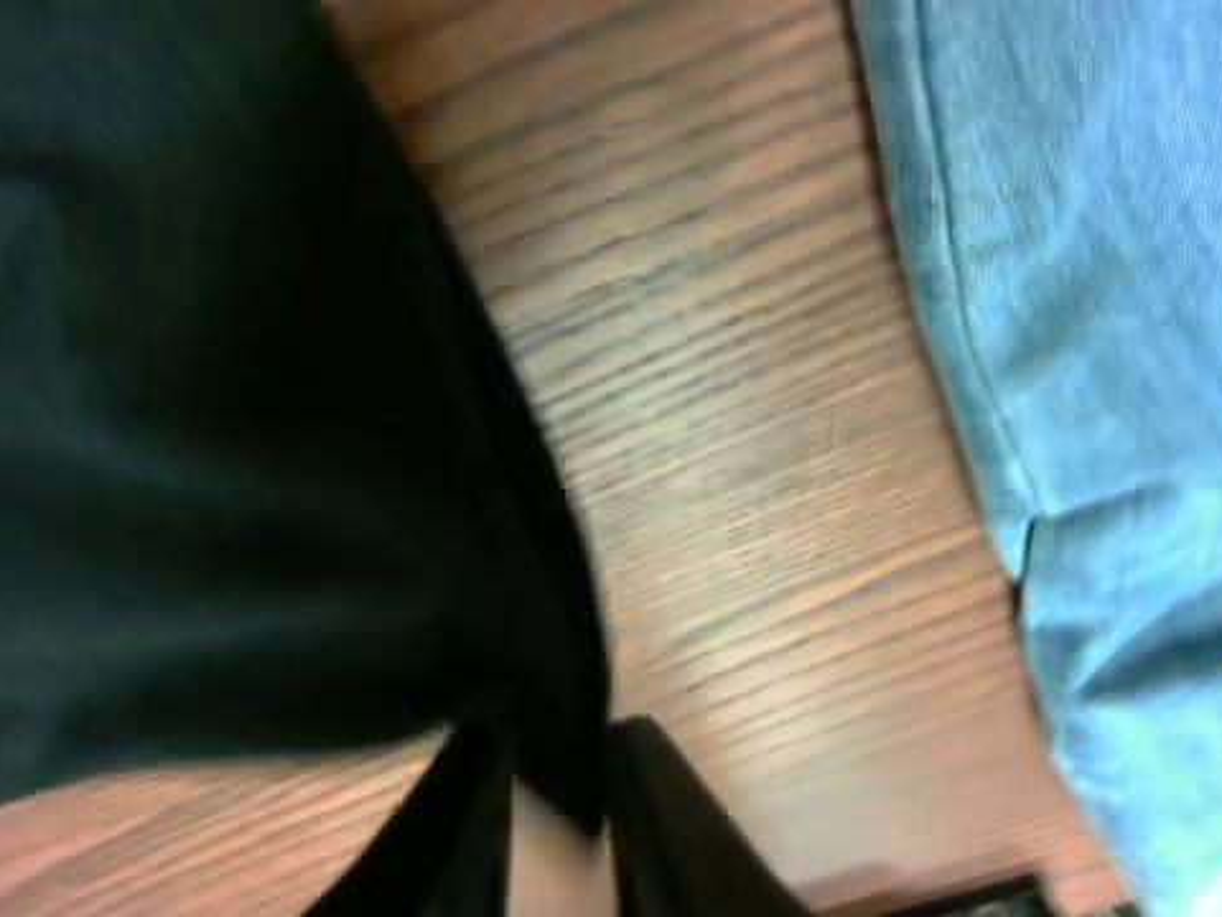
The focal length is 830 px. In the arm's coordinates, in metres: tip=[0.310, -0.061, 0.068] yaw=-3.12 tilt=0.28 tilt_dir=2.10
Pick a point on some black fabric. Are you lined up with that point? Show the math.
Black fabric: pixel (161, 518)
Spot straight below the gripper: (504, 393)
Gap right in the picture ≈ -0.069 m
Gap up in the picture ≈ -0.025 m
Picture right, in the arm's axes = (cos(yaw), sin(yaw)) = (cos(-3.12), sin(-3.12)) = (-1.000, -0.022)
Picture up, in the arm's axes = (-sin(yaw), cos(yaw)) = (0.022, -1.000)
Move = gap right × picture right + gap up × picture up = -0.069 × (-1.000, -0.022) + (-0.025) × (0.022, -1.000) = (0.068, 0.027) m
Goal = tip + move = (0.310, -0.061) + (0.068, 0.027) = (0.378, -0.034) m
Length of the move = √(0.068² + 0.027²) = 0.073 m
Lined up (within 0.02 m)? 0.073 ≥ 0.02, so no
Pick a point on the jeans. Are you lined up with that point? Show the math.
Jeans: pixel (1129, 138)
Spot straight below the gripper: (504, 393)
Gap right in the picture ≈ 0.092 m
Gap up in the picture ≈ 0.048 m
Picture right, in the arm's axes = (cos(yaw), sin(yaw)) = (cos(-3.12), sin(-3.12)) = (-1.000, -0.022)
Picture up, in the arm's axes = (-sin(yaw), cos(yaw)) = (0.022, -1.000)
Move = gap right × picture right + gap up × picture up = 0.092 × (-1.000, -0.022) + 0.048 × (0.022, -1.000) = (-0.091, -0.050) m
Goal = tip + move = (0.310, -0.061) + (-0.091, -0.050) = (0.219, -0.111) m
Length of the move = √((-0.091)² + (-0.050)²) = 0.104 m
Lined up (within 0.02 m)? 0.104 ≥ 0.02, so no
